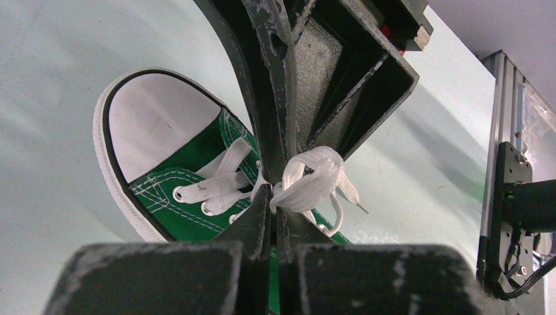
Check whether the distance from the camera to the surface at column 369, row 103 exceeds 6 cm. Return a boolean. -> true
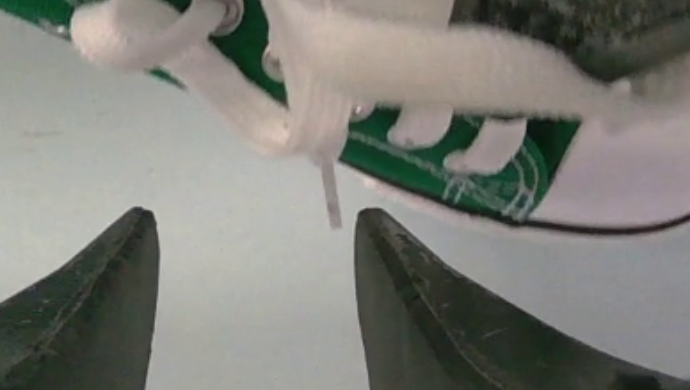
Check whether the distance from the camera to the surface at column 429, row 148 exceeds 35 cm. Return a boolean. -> false
